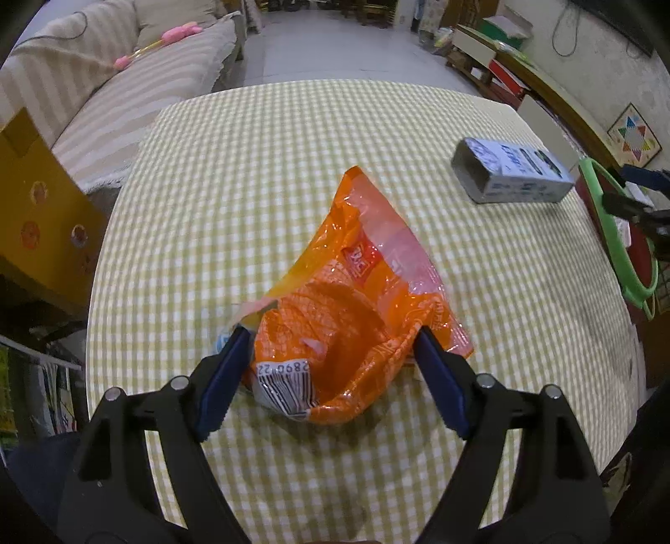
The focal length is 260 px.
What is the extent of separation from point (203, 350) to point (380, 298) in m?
0.102

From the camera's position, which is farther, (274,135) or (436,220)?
(274,135)

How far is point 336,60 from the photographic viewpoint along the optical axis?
124.6 centimetres

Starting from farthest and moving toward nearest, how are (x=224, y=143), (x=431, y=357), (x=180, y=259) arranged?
(x=224, y=143) > (x=180, y=259) > (x=431, y=357)

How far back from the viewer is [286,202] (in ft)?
0.572

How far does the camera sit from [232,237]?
0.160 metres

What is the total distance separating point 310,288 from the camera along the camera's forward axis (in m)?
0.102

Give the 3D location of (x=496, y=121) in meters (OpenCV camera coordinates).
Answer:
(0.226, -0.197, 0.264)

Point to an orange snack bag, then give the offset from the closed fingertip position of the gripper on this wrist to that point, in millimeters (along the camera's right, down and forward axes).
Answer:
(347, 301), offset (6, -20, -30)

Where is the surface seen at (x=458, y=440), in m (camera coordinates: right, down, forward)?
(0.073, 0.103, 0.110)

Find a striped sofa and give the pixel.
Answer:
[125, 84]

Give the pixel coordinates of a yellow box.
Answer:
(37, 201)

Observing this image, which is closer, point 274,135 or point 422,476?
point 422,476

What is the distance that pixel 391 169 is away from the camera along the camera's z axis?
195mm

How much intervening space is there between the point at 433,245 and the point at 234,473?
18.9 centimetres

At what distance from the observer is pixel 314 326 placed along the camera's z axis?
3.75 inches

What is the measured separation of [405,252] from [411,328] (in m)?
0.036

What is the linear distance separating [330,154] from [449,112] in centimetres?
17.9

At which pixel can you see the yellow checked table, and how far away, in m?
[260, 176], 0.185 m

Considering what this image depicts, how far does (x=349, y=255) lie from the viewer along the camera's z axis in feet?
0.375

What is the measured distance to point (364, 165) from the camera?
196 millimetres
